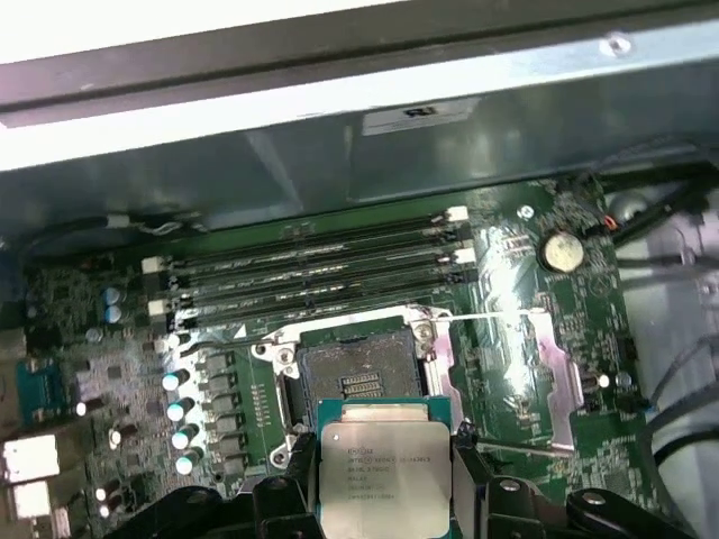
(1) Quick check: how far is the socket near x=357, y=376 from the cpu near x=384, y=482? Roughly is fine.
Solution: Around 82 mm.
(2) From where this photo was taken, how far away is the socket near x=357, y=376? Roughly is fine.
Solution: Around 225 mm.
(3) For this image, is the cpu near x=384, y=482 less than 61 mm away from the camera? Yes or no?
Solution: No.
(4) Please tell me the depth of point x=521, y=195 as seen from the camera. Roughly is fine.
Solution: Around 233 mm.
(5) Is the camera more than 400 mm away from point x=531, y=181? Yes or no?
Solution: No.
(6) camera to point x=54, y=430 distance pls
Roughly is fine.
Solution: Around 200 mm.
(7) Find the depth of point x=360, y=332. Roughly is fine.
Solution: Around 227 mm.
